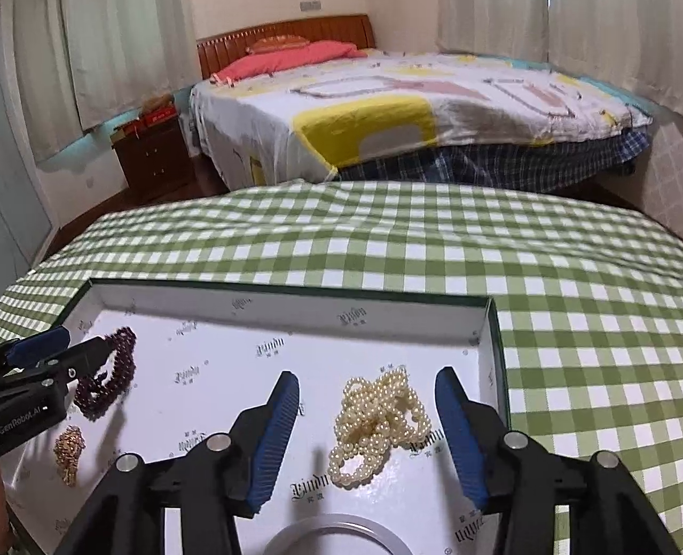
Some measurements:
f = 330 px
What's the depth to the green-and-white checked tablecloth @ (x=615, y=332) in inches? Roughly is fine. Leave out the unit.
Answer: 6
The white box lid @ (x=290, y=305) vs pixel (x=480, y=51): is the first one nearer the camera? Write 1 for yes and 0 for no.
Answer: 1
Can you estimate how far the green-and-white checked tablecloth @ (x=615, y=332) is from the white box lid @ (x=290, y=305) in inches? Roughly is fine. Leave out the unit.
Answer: 9
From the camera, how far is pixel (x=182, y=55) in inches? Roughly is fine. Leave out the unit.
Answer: 63
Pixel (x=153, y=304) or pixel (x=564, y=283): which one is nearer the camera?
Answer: pixel (x=564, y=283)
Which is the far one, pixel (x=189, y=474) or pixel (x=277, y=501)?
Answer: pixel (x=277, y=501)
